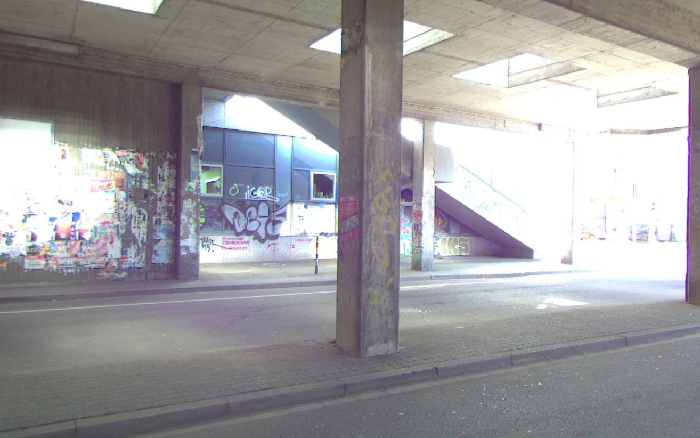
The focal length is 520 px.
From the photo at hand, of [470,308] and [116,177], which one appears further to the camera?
[116,177]

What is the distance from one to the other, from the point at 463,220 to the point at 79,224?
14213mm

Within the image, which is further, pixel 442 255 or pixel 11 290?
pixel 442 255

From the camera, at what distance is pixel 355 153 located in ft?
17.2

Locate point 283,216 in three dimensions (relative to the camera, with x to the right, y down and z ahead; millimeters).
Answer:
(-2233, -102, 17600)

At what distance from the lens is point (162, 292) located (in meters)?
10.6

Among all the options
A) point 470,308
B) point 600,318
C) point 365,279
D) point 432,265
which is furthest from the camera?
point 432,265

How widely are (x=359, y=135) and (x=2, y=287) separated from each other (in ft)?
28.5

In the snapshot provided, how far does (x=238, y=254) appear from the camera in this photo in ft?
55.2

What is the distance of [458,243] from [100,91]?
1451cm

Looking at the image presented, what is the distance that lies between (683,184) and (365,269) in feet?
23.7

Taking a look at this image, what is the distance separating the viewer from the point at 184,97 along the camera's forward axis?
12.3 m

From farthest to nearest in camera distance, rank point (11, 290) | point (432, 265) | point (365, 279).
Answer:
point (432, 265)
point (11, 290)
point (365, 279)

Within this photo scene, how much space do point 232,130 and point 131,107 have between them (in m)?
4.87

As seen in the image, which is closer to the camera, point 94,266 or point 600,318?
point 600,318

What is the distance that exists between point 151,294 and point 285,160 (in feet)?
26.9

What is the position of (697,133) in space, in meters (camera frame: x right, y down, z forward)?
(6.08, -1.43, 9.03)

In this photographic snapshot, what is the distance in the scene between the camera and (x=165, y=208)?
12430mm

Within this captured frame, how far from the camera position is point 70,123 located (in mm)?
11316

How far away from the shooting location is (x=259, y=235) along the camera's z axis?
17.2 meters

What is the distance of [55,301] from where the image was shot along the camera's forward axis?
930 cm

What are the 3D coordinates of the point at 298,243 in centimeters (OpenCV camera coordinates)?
(-174, 79, 1790)

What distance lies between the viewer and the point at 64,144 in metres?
11.3
